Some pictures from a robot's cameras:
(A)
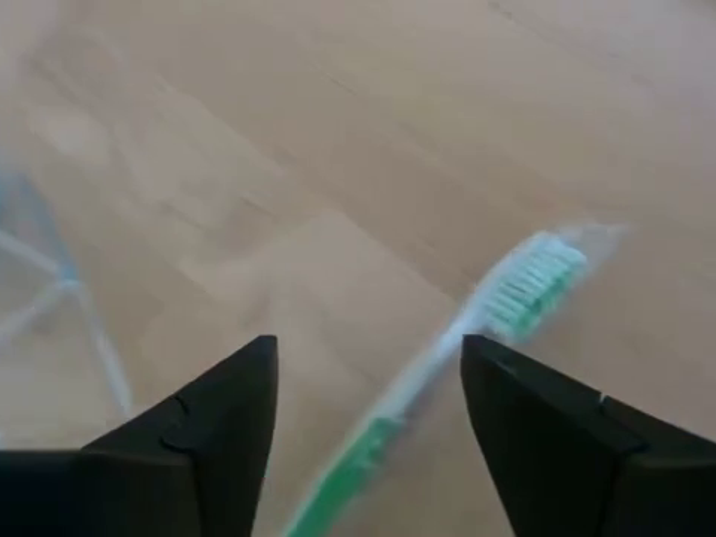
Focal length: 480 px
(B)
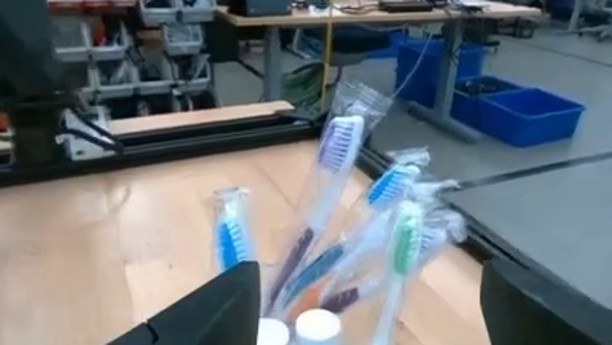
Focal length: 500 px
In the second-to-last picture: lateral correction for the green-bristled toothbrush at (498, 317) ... Right
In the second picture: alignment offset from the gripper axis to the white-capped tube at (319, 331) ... Left by 0.012 m / down by 0.094 m
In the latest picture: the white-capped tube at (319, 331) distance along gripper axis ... 0.111 m
